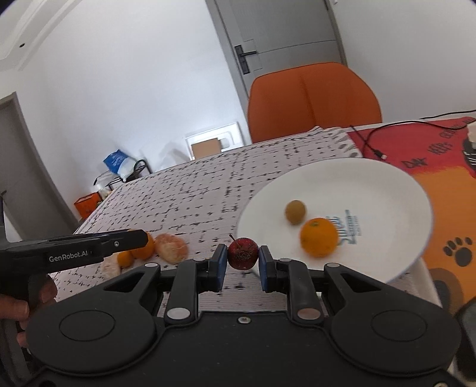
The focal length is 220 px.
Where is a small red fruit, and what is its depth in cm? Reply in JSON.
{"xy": [243, 249], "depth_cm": 13.2}
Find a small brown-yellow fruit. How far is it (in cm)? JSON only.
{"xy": [294, 211], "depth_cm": 24.9}
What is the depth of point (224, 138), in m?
1.757
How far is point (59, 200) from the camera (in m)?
2.070
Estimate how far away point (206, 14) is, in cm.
122.2
